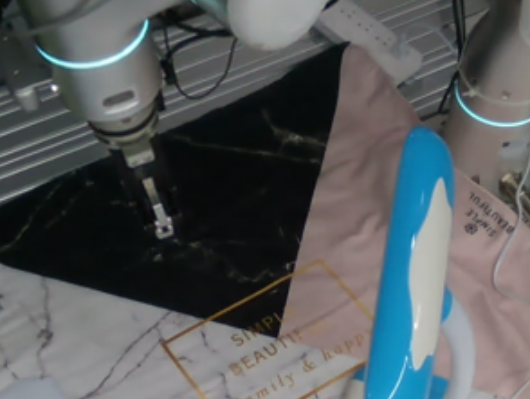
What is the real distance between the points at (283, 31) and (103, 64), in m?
0.166
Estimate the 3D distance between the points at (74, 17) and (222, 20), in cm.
11.6
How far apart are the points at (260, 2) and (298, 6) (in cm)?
3.8
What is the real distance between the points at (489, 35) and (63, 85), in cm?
53.5
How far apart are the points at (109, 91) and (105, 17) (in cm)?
7.9
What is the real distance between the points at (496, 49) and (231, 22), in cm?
47.7
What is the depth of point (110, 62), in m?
0.709
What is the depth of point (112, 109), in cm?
75.2
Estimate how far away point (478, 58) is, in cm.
104.3
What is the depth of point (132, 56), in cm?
72.0
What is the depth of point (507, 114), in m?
1.088
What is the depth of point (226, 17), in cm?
64.6
